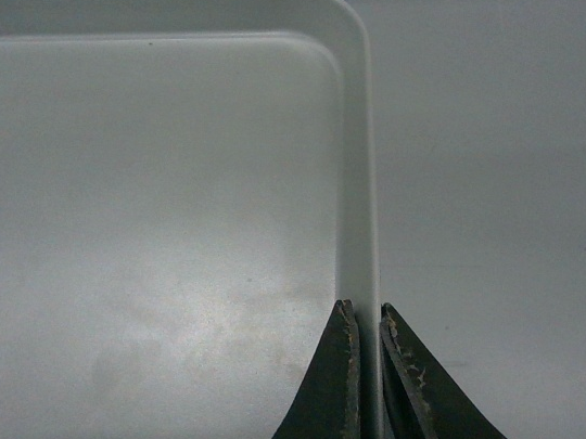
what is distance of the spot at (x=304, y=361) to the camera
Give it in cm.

10.0 cm

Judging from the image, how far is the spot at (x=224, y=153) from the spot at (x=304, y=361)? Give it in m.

0.066 m

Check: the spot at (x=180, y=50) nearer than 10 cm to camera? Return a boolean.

false

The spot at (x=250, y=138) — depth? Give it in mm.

134 mm

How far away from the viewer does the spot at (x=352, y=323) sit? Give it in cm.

8.7 cm

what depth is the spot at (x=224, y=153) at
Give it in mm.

132 mm

